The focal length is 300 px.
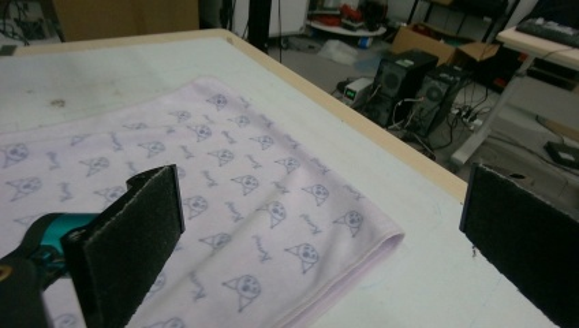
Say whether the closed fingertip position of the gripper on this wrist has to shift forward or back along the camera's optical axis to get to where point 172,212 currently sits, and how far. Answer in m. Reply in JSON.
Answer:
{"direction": "back", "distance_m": 0.026}

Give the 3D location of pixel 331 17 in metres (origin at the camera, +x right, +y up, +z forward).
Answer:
(0.409, 1.426, 2.881)

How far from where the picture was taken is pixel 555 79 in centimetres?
142.2

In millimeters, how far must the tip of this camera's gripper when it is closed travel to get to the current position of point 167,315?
178

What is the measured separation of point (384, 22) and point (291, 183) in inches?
135.14

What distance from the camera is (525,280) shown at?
0.070 metres

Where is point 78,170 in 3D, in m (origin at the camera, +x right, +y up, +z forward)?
(-0.223, -0.007, 0.312)

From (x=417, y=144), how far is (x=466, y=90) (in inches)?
47.98

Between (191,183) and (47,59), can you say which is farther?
(47,59)

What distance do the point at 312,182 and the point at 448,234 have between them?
15.6 cm

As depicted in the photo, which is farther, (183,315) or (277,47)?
(277,47)

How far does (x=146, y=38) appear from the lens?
0.625 m

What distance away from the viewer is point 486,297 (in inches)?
10.36

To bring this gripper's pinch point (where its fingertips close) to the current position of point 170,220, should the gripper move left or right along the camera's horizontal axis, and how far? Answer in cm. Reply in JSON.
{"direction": "left", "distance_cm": 4.3}

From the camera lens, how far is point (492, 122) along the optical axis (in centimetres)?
158.8

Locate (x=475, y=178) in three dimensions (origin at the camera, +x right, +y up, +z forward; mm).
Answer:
(54, -4, 85)

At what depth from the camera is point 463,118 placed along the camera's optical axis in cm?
193.4

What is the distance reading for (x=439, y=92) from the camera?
1.599m

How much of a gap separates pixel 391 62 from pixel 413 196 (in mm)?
1465

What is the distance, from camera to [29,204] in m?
0.273

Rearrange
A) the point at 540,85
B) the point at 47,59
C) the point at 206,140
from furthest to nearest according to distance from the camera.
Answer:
the point at 540,85
the point at 47,59
the point at 206,140

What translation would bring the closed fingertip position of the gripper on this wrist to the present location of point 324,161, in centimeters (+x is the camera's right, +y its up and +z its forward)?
(3.6, 0.9, 26.8)

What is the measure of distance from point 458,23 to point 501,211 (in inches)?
137.38

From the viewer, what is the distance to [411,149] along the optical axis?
0.462 m

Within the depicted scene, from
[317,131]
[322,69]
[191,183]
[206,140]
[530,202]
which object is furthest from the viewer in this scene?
[322,69]

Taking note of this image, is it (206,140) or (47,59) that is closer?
(206,140)

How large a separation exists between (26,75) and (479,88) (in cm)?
291.2
